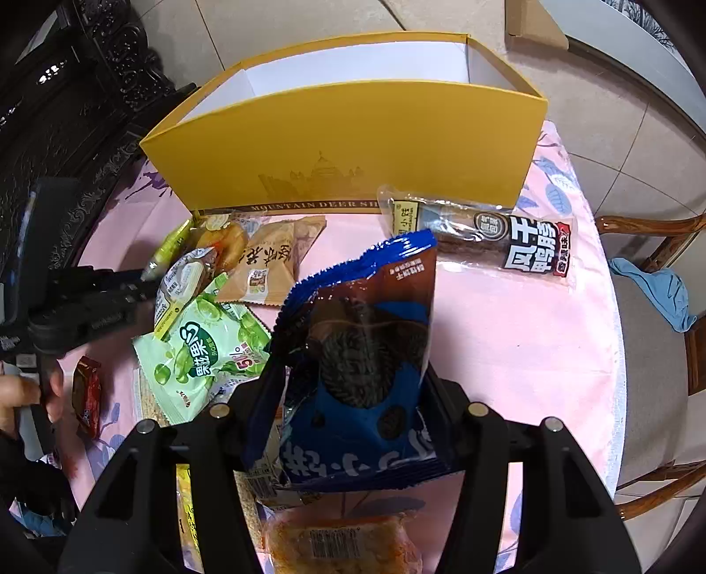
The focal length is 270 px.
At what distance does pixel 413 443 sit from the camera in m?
0.087

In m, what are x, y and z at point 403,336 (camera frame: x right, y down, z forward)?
(0.016, 0.015, 0.082)

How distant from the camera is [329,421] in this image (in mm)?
86

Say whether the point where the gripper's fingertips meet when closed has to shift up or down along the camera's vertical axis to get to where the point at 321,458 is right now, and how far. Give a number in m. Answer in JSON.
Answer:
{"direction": "down", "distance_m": 0.026}

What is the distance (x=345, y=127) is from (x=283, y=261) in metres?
0.100

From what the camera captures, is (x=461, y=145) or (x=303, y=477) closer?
(x=303, y=477)

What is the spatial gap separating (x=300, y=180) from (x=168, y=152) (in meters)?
0.128

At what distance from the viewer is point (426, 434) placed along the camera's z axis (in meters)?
0.088

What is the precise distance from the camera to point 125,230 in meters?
0.315

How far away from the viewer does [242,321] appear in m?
0.185

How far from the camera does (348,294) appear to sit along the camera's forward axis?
3.25 inches

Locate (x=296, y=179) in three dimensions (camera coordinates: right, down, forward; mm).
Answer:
(-43, -88, 202)

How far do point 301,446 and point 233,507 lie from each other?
0.051 meters

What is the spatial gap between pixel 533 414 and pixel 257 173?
27.2cm

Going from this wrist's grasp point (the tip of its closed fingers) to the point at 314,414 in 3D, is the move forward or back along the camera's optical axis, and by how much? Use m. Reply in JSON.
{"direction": "back", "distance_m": 0.041}

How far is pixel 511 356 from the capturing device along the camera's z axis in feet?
0.514

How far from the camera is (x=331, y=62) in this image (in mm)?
272

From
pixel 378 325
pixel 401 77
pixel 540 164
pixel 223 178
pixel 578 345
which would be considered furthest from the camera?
pixel 401 77

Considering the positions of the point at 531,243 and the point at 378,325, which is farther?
the point at 531,243

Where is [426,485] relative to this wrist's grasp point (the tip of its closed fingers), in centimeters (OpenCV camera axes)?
(4.5, 8.4, 0.0)

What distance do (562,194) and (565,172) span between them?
4.8cm

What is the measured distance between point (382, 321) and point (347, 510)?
0.138m

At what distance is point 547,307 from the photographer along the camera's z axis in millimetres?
165

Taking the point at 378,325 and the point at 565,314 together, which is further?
the point at 565,314

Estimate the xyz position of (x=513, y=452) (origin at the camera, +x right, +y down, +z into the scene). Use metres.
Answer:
(0.050, 0.050, 0.060)

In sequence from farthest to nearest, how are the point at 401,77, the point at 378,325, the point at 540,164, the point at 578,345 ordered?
the point at 401,77 > the point at 540,164 > the point at 578,345 > the point at 378,325

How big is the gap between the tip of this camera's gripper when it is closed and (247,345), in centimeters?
8.7
